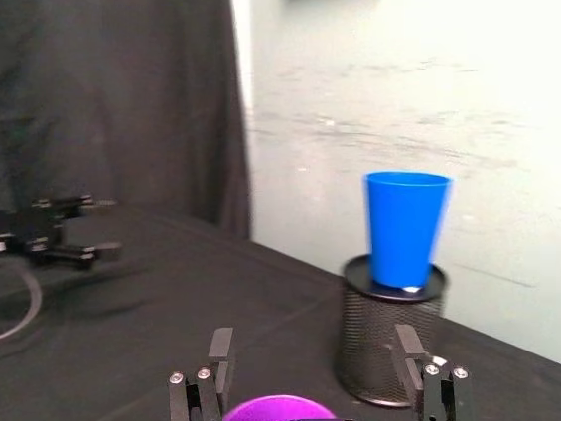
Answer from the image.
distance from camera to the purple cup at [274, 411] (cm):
19.8
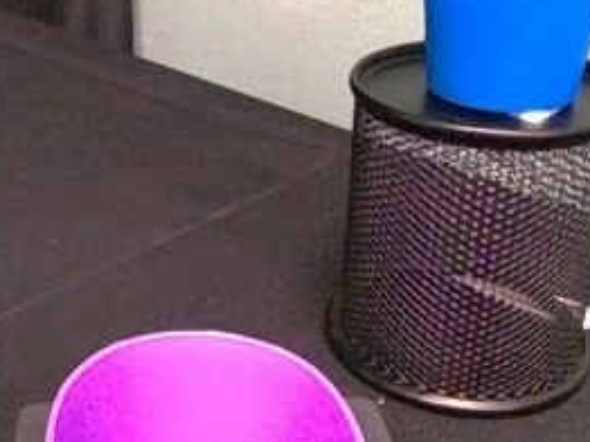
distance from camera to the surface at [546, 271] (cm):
28.2
